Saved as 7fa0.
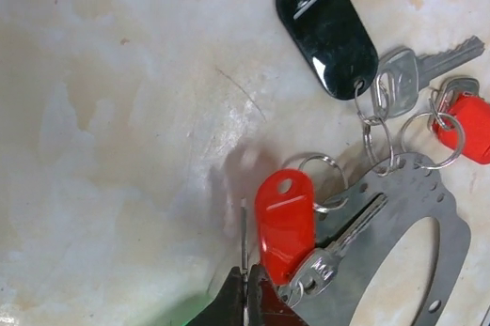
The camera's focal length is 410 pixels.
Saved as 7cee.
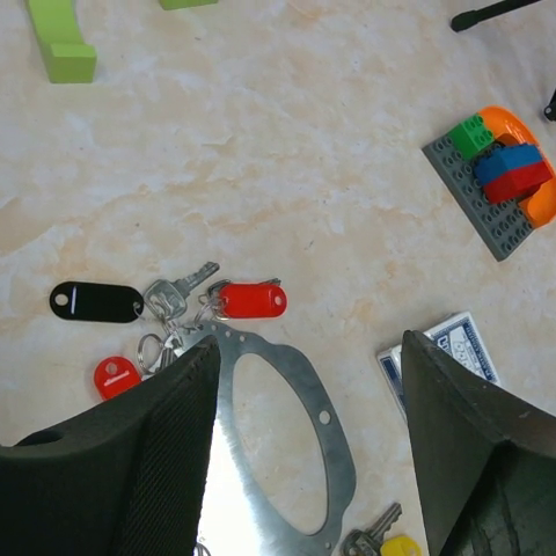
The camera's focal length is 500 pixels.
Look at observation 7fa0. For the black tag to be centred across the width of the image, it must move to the left.
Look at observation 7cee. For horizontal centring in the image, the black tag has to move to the right.
